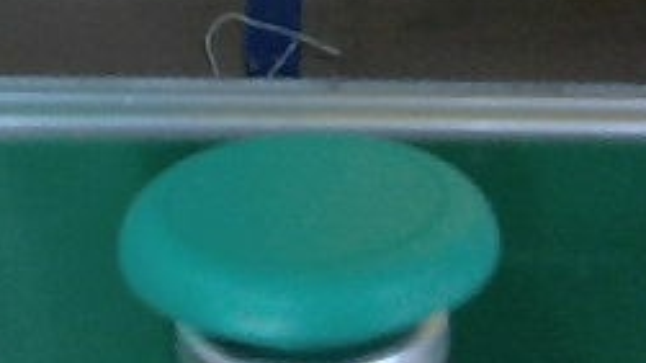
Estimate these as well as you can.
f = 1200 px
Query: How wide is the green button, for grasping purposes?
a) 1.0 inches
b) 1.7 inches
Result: b
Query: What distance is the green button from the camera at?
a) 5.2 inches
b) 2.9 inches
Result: a
